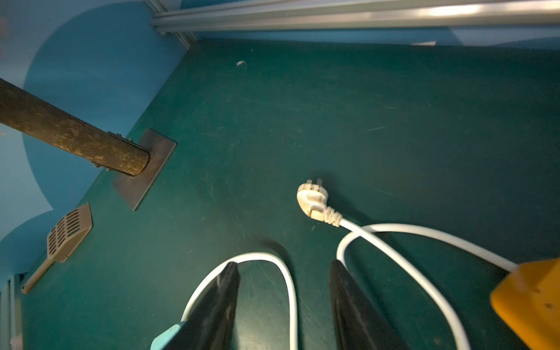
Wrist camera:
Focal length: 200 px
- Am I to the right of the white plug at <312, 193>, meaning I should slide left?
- No
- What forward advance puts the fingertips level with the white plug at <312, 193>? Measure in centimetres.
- 12.6 cm
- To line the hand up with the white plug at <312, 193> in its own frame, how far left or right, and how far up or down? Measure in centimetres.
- Right: 3.5 cm; down: 4.0 cm
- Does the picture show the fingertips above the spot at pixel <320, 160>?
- No
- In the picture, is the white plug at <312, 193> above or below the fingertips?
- Above
